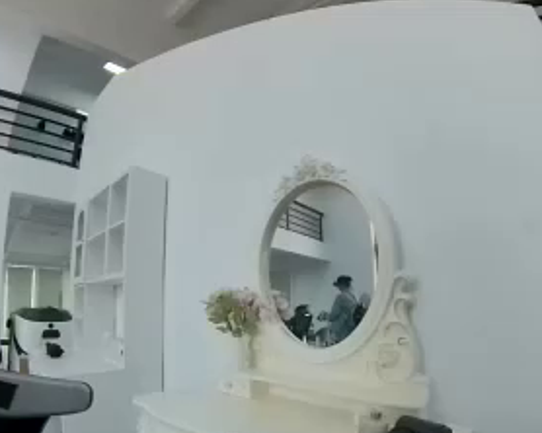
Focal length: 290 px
**Please tell me the depth of the point at (330, 90) as seen from the camera. (Unit: centimeters)**
~116.5 centimetres

**depth from camera for the point at (34, 281)
(Unit: centimeters)**
~339.6 centimetres

**Which is the far one, the point at (82, 375) or the point at (38, 340)?**
the point at (38, 340)

**Between the point at (203, 82) and the point at (268, 295), what's closest to the camera?**
the point at (268, 295)

**I need to know if the point at (287, 377) is closer than 41 centimetres to the camera. Write 1 for yes and 0 for no.**
0

